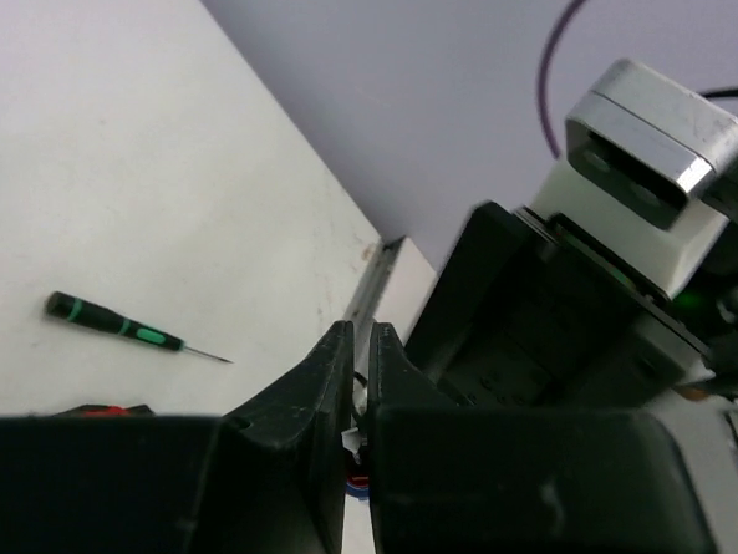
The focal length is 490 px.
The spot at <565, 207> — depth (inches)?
6.8 in

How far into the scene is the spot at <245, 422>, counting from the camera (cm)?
7.2 cm

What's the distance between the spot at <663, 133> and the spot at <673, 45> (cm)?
51.8 cm

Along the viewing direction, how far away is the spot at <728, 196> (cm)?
12.9 cm

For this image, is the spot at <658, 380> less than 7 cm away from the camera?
no

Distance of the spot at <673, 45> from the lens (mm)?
523 mm

